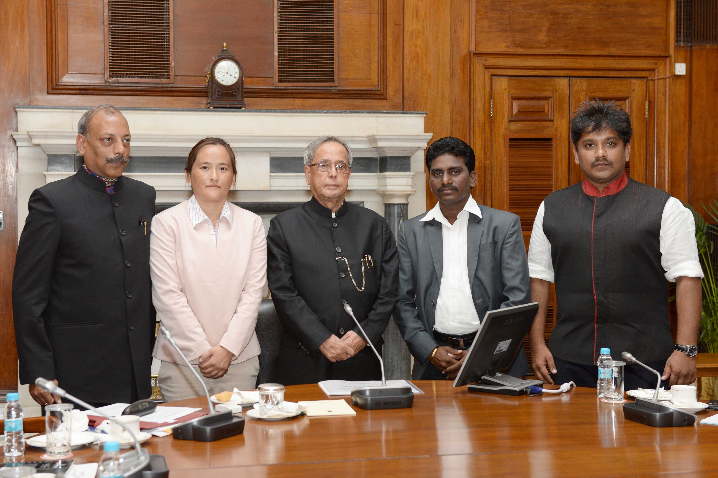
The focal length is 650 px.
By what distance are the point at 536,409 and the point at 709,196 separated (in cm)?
331

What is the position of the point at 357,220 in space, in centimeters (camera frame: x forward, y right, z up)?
(283, -1, 8)

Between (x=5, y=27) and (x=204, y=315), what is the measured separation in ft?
8.15

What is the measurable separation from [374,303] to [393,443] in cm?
112

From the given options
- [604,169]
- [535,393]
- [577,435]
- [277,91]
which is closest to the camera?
[577,435]

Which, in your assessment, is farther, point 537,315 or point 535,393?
point 537,315

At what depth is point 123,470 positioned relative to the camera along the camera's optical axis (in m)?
1.35

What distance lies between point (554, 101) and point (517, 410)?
9.64ft

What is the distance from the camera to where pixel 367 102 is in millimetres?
4227

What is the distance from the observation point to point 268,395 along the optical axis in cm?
191

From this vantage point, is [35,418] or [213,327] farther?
[213,327]

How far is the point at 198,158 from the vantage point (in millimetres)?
2604

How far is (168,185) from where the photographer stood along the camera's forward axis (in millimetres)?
3781

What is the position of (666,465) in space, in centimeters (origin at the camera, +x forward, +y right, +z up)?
(152, 72, -53)

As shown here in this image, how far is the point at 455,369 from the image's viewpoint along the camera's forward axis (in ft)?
8.50

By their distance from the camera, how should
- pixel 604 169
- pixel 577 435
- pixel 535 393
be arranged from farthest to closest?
pixel 604 169
pixel 535 393
pixel 577 435

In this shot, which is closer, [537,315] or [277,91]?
[537,315]

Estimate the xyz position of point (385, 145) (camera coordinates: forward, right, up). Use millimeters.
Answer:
(3883, 158, 560)

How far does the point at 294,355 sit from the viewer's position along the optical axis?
2668mm

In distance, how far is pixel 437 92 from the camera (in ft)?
14.0

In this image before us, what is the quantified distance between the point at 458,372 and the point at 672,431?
2.64 ft

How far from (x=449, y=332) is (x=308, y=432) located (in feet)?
3.53

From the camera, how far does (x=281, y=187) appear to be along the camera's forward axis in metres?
3.93
